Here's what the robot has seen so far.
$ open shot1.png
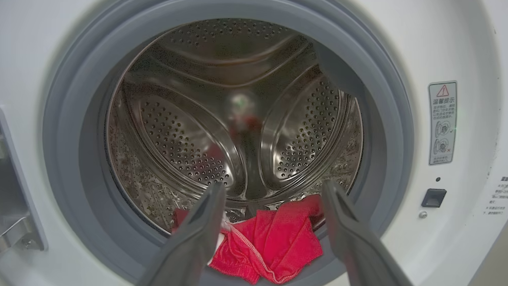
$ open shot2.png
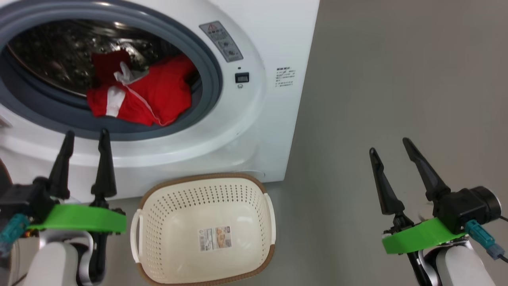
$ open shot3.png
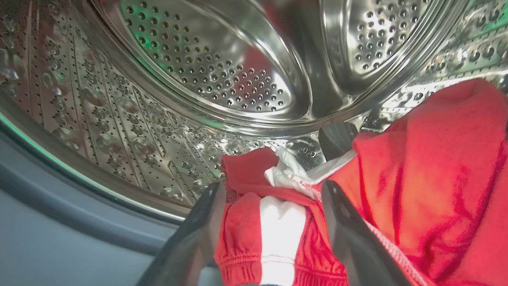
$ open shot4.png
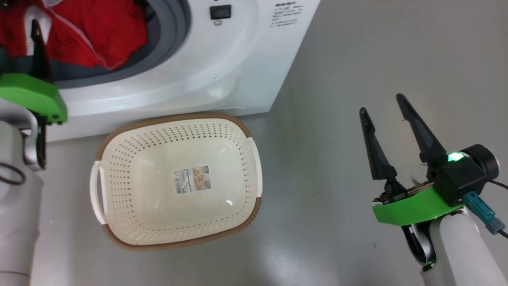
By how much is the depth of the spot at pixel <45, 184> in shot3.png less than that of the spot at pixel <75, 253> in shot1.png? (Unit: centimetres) 9.9
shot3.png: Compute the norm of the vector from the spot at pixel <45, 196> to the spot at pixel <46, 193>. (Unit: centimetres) 0.2
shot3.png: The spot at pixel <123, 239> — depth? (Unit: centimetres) 16.4
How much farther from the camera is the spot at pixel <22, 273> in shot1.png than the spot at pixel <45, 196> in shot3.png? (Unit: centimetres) 9.9
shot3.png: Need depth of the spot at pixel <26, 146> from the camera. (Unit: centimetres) 14.6
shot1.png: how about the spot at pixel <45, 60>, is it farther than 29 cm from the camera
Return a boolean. False
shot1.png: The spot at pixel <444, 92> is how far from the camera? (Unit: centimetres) 19.4
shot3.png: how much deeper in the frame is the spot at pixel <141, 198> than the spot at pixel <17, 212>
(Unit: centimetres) 6.4
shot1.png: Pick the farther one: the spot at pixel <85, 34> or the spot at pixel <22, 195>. spot at pixel <22, 195>
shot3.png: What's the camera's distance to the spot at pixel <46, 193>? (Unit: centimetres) 14.3
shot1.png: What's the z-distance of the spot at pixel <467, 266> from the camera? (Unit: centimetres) 25.6
